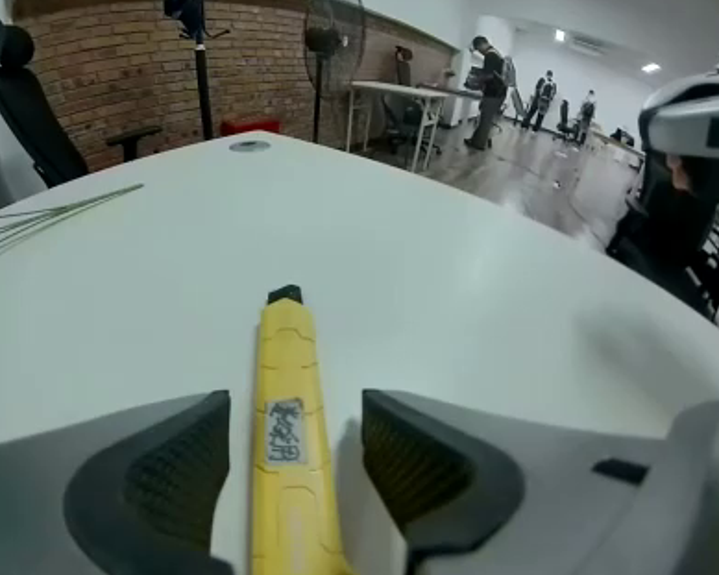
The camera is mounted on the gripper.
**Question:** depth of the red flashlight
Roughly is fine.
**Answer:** red flashlight not visible

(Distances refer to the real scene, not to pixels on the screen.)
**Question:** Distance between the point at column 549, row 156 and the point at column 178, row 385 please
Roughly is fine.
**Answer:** 630 centimeters

